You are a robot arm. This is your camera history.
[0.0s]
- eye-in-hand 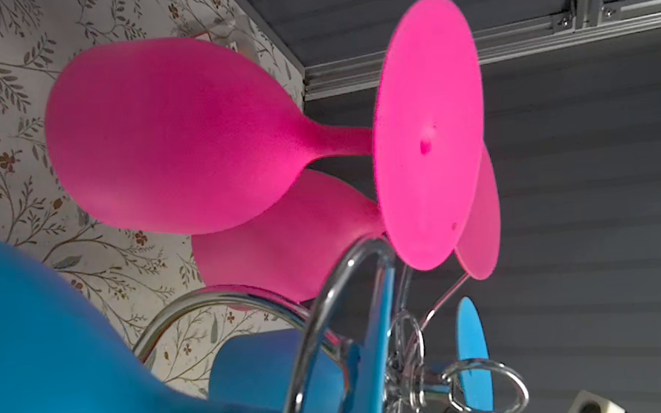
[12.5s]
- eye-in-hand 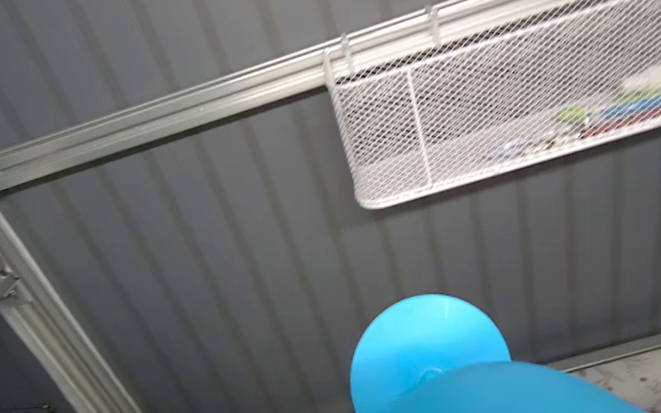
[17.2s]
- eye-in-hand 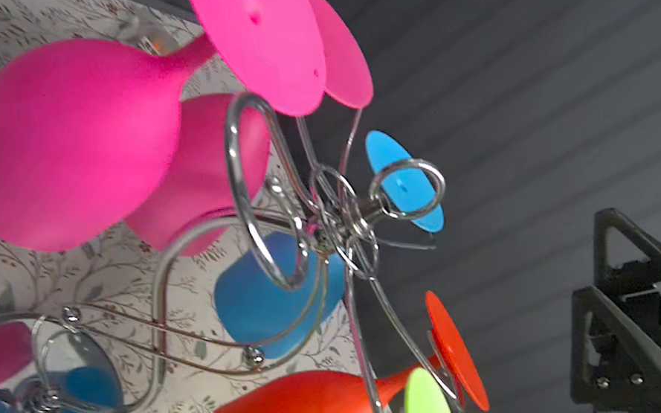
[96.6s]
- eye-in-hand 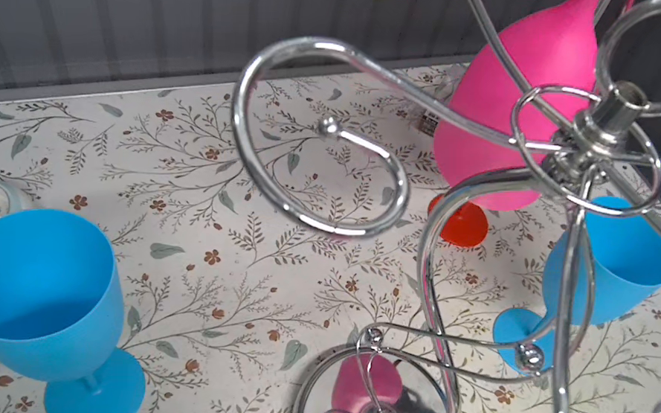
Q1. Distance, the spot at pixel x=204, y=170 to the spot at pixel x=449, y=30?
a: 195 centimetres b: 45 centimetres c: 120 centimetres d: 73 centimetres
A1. b: 45 centimetres

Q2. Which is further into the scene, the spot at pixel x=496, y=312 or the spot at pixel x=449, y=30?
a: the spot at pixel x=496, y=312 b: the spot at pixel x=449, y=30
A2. b: the spot at pixel x=449, y=30

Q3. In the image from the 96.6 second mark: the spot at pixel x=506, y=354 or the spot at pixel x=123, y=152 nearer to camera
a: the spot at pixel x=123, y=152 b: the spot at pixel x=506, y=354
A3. b: the spot at pixel x=506, y=354

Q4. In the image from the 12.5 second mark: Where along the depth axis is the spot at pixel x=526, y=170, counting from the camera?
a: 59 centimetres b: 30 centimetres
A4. a: 59 centimetres

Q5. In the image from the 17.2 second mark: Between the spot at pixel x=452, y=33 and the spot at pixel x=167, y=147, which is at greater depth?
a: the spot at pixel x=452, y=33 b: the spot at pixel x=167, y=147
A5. a: the spot at pixel x=452, y=33

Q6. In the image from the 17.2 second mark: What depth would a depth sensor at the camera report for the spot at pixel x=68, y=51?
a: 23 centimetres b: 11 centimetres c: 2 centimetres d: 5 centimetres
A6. a: 23 centimetres

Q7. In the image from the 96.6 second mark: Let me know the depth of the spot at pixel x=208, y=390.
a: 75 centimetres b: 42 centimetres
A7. b: 42 centimetres

